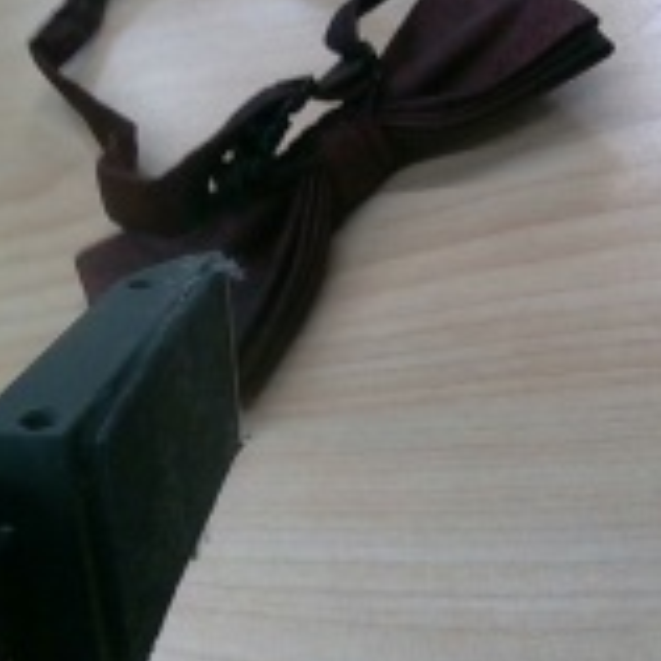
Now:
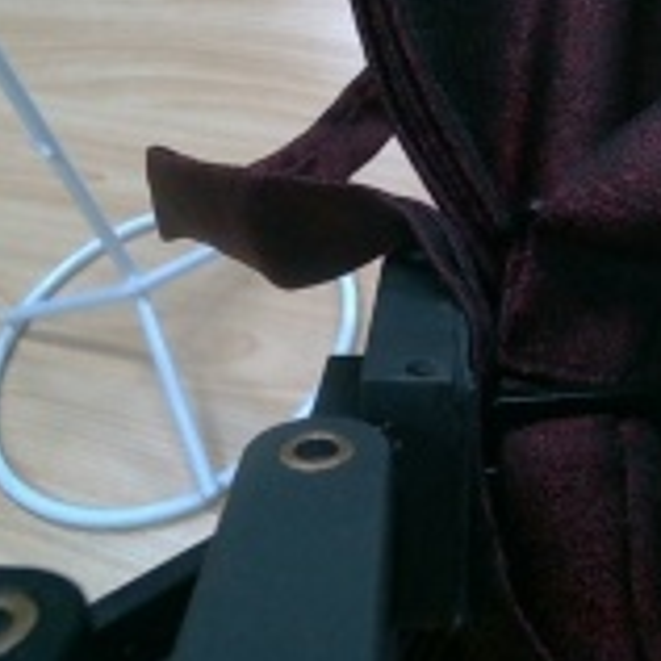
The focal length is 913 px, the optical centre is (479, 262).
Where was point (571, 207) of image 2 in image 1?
moved
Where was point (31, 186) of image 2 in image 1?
out of view
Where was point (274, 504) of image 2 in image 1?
on the gripper
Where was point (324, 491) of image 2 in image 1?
on the gripper
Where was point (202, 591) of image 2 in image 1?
on the gripper
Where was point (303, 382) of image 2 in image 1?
out of view
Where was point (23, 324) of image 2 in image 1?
out of view
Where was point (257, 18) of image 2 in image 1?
out of view
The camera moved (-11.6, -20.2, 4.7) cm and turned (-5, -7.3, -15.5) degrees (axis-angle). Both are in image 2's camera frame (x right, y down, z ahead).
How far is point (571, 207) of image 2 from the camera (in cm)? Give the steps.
Match in image 1: it moved, so can't triangulate
Estimated depth ≈ 8.9 cm
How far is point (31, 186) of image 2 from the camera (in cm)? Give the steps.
Match in image 1: out of view, so can't triangulate
Estimated depth ≈ 39.4 cm
